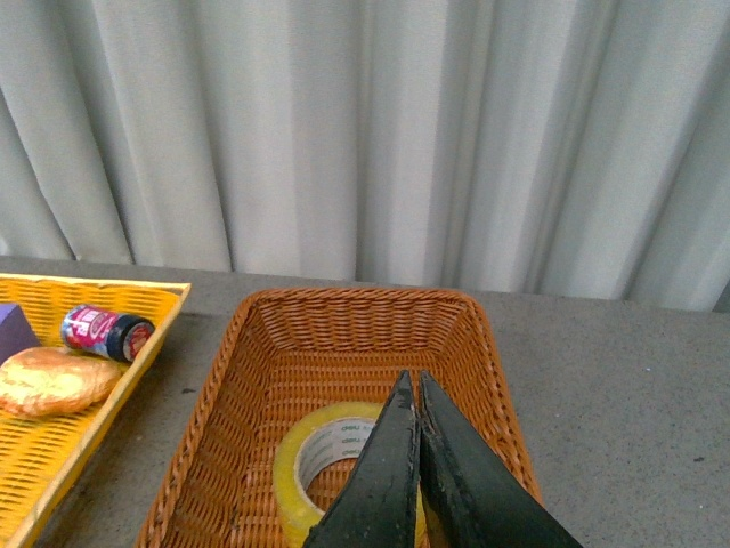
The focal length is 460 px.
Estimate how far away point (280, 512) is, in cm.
28.2
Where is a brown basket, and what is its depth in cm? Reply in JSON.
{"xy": [302, 351], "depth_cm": 47.7}
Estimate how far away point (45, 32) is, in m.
0.470
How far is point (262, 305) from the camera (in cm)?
46.5
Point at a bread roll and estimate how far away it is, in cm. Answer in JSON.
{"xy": [43, 381], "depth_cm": 37.8}
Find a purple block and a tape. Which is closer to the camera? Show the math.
Purple block: at (18, 337), depth ≈ 44.3 cm
Tape: at (333, 434), depth ≈ 34.1 cm
Depths: 34.1 < 44.3
Closer: tape
